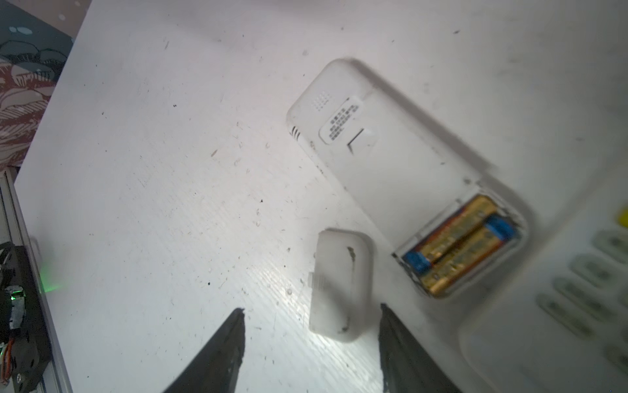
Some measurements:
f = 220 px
Prompt: Seen from the camera, would moving leftward make the gripper's sideways miss of the white remote worse?
Response: yes

Prompt: Suppose the white remote was the goal and the gripper had been traveling to the right as the camera sees it. Has it stopped short or overshot?
Response: stopped short

